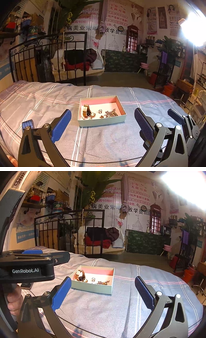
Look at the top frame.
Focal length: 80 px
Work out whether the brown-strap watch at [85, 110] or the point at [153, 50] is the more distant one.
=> The point at [153, 50]
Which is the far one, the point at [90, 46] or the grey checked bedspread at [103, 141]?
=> The point at [90, 46]
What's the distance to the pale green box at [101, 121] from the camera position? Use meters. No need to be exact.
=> Approx. 0.3 m
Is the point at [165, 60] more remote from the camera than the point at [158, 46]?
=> No
